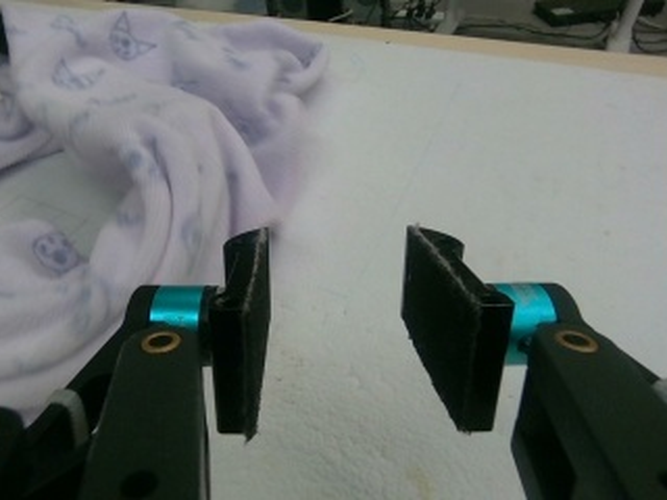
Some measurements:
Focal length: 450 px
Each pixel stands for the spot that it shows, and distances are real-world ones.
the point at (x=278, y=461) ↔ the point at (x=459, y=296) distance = 4.0 in
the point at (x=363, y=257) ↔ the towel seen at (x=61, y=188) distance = 7.4 in
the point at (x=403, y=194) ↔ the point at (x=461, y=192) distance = 1.2 in
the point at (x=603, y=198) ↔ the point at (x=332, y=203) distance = 5.3 in
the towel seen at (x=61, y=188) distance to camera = 10.2 in
